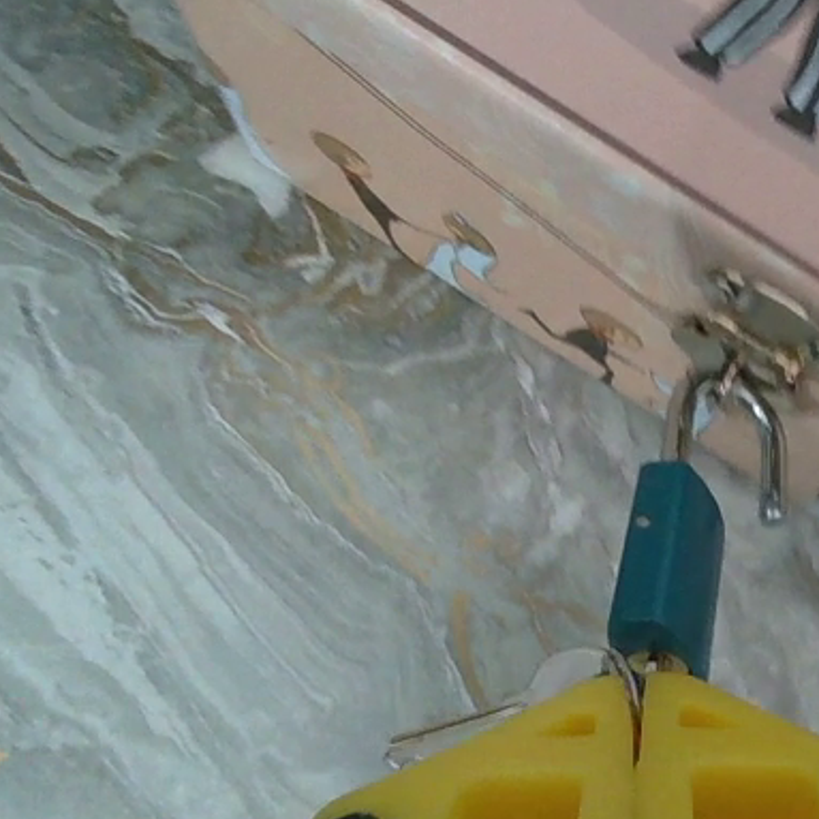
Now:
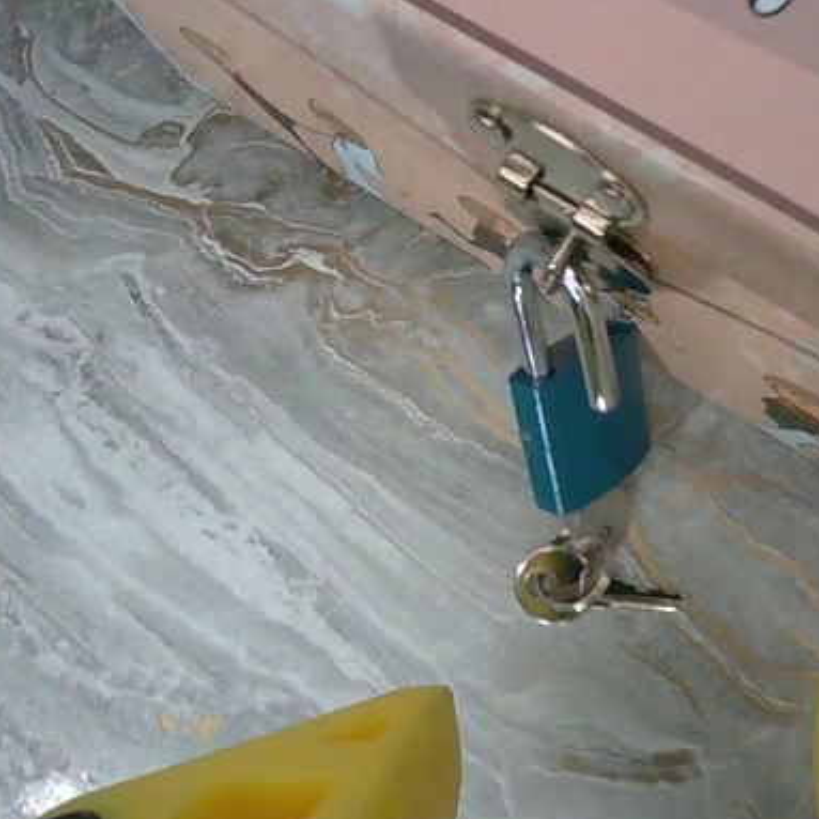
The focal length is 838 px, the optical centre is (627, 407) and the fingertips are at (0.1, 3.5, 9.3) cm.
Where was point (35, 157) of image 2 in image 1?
out of view
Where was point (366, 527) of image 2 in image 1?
[208, 587]
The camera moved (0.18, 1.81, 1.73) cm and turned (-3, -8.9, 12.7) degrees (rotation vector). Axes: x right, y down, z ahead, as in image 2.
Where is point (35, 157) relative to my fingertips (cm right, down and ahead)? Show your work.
In image 1: out of view, so can't triangulate
Estimated depth ~ 17.7 cm
Right of the camera ~ -12.7 cm
Down from the camera ~ -5.4 cm
From the fingertips = (right, down, depth) - fingertips = (-12.7, -5.4, 17.7) - (0.1, 3.5, 9.3) = (-12.8, -8.9, 8.4) cm
Between the fingers? no
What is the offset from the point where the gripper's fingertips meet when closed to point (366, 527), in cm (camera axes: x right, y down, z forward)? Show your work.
In image 1: (208, 587)
Lens distortion: small
Without the rotation = (208, 587) rotated by (3, 8.9, -12.7) degrees = (404, 600)
Shift in y = 600 - 527 = 73 px
Pixels from centre = 600 - 407 = 193 px
Depth = (focal length * move down - pixels from centre * move ahead) / shift = (838 * 1.81 - 193 * 1.73) / 73 = (1516.78 - 333.89) / 73 = 1182.89 / 73 = 16.2 cm
Right of the camera = (x - centre x) * depth / focal length = (366 - 627) * 16.2 / 838 = -5.0 cm
Down from the camera = (y - centre y) * depth / focal length = (527 - 407) * 16.2 / 838 = 2.3 cm
From the fingertips = (right, down, depth) - fingertips = (-5.0, 2.3, 16.2) - (0.1, 3.5, 9.3) = (-5.1, -1.2, 6.9) cm
Between the fingers? no
